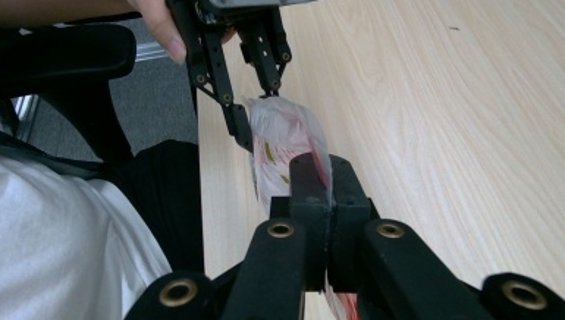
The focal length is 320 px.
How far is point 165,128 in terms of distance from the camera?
1.158m

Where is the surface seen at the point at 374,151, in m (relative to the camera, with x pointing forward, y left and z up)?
(0.375, -0.109, 0.010)

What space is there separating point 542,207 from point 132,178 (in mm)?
504

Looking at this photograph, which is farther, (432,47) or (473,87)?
(432,47)

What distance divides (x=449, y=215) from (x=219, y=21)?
11.54 inches

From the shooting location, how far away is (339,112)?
1.327ft

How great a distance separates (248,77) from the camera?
44.4 cm

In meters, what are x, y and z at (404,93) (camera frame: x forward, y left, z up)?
(0.409, -0.158, 0.087)

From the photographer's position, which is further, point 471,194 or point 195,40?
point 471,194

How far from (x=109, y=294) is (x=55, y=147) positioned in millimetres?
1100

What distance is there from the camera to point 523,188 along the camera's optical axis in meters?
0.339

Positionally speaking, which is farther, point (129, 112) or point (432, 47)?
point (129, 112)

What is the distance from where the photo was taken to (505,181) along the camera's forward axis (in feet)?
1.131

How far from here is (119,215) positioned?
39.0cm

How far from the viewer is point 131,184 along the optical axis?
0.447 meters

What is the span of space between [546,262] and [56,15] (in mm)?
549

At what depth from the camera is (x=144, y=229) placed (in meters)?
0.386
